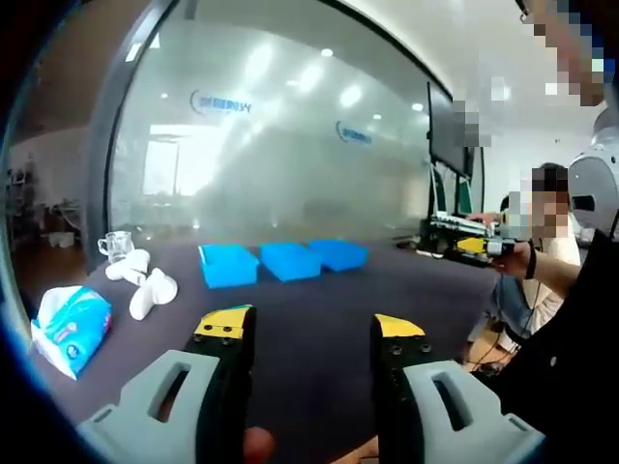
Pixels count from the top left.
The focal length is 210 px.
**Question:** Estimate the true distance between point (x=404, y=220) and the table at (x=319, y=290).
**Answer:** 93.8 centimeters

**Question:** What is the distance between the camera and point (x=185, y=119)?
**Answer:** 54.9 centimeters

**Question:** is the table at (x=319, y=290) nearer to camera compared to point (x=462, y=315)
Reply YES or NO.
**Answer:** NO

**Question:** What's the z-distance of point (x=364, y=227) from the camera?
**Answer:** 102.3 centimeters

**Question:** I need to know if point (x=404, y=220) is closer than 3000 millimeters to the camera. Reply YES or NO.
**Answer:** YES

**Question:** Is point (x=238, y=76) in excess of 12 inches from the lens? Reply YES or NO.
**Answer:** YES

